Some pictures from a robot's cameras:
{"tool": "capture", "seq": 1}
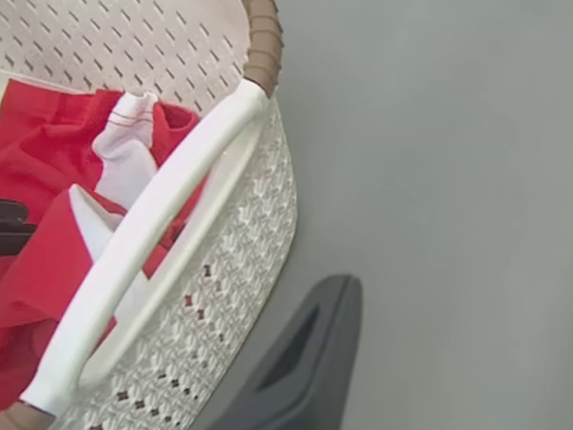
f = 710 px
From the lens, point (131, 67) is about 40.4 cm away.
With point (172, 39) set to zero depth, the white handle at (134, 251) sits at -14.6 cm.
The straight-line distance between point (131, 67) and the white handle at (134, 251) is 21.0 cm.
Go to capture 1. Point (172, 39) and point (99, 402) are 18.1 cm apart.
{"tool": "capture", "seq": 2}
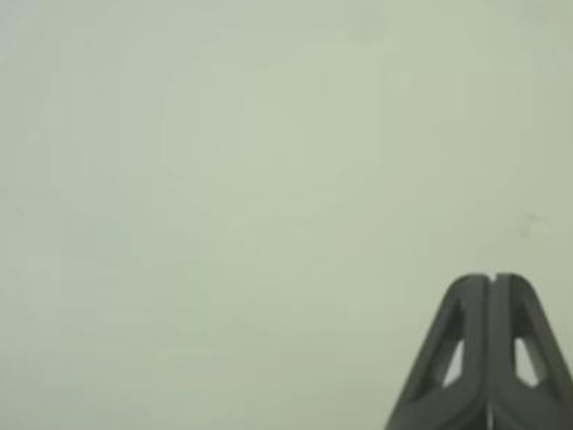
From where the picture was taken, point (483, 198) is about 67.0 cm away.
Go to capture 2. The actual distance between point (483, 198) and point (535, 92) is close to 11.8 cm.
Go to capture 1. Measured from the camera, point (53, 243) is 31.4 cm away.
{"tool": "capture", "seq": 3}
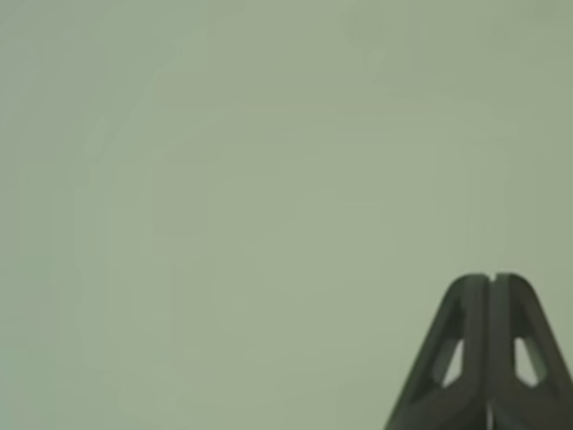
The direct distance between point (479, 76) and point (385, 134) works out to 9.4 cm.
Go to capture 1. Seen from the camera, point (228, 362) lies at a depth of 33.8 cm.
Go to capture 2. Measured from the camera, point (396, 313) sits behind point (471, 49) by 16.5 cm.
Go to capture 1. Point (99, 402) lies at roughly 24.6 cm from the camera.
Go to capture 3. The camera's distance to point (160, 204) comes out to 67.4 cm.
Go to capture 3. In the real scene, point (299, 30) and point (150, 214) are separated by 21.0 cm, point to point.
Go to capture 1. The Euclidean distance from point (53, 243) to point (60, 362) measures 11.0 cm.
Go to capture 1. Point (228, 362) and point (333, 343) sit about 24.7 cm from each other.
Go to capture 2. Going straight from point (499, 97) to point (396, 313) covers 26.8 cm.
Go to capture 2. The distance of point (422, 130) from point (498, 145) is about 7.2 cm.
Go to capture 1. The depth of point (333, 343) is 9.8 cm.
